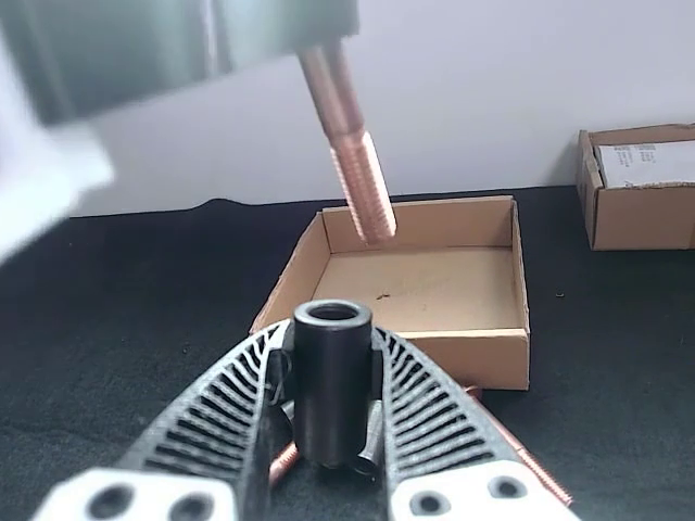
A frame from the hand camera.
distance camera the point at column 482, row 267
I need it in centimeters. The depth is 37.2 cm.
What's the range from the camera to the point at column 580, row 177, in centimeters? Looks like 42.9 cm.
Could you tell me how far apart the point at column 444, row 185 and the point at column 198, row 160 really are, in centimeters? Looks like 28.0 cm.
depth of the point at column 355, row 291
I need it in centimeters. I'd estimate 38.2 cm.
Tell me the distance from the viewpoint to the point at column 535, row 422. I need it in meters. Roughly 0.252 m from the viewpoint.
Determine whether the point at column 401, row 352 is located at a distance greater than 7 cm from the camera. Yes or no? yes
